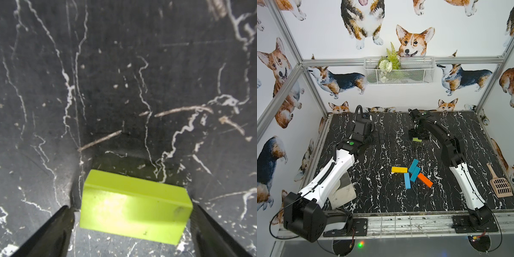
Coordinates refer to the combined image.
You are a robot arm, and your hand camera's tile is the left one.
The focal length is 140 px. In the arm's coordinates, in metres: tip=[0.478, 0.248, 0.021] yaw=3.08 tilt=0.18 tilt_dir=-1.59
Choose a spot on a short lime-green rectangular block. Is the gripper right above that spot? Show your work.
Short lime-green rectangular block: at (135, 213)
Going straight down, the gripper lands at: (133, 212)
Offset right in the image ≈ 0.000 m
Offset up in the image ≈ 0.013 m
Image right, in the arm's axes = (cos(yaw), sin(yaw)) = (cos(3.08), sin(3.08)) = (-0.998, 0.062)
Image up, in the arm's axes = (-sin(yaw), cos(yaw)) = (-0.062, -0.998)
Move = offset right · image right + offset up · image up = 0.000 · (-0.998, 0.062) + 0.013 · (-0.062, -0.998) = (-0.001, -0.013) m
Goal = tip + move = (0.478, 0.248) + (-0.001, -0.013) = (0.477, 0.235) m
Distance to move = √((-0.001)² + (-0.013)²) = 0.013 m
Lined up (within 0.02 m)? 0.013 < 0.02, so yes
